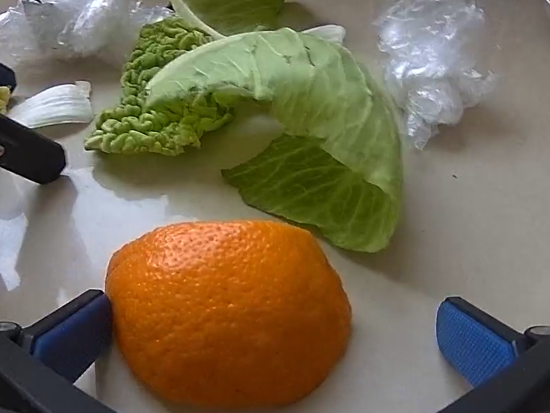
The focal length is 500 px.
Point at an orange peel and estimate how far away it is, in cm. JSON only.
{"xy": [230, 313], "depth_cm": 12.6}
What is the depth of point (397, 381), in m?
0.14
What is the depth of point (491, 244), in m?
0.18
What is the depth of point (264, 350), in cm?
12.6
